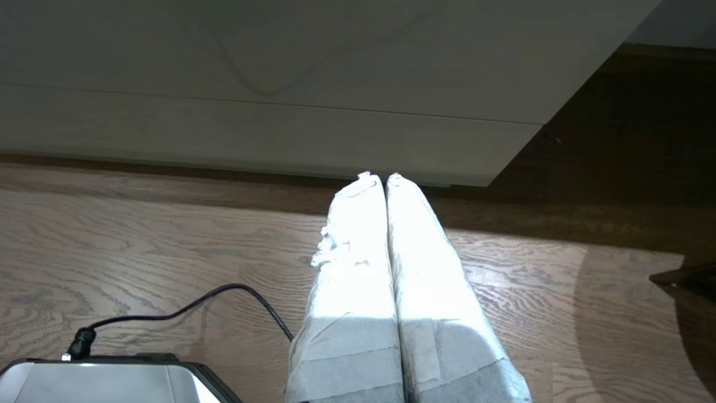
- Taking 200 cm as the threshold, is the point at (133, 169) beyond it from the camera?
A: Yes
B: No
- B
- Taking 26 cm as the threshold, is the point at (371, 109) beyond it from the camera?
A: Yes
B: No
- A
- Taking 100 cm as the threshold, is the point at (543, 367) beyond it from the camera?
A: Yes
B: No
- B
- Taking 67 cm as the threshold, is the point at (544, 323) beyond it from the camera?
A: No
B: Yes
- B
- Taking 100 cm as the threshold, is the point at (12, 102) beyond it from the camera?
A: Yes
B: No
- B
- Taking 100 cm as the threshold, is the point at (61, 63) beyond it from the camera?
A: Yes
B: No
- B
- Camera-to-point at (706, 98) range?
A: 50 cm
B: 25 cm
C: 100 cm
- C
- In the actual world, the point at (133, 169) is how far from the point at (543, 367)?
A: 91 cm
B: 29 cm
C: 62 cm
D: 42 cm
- A
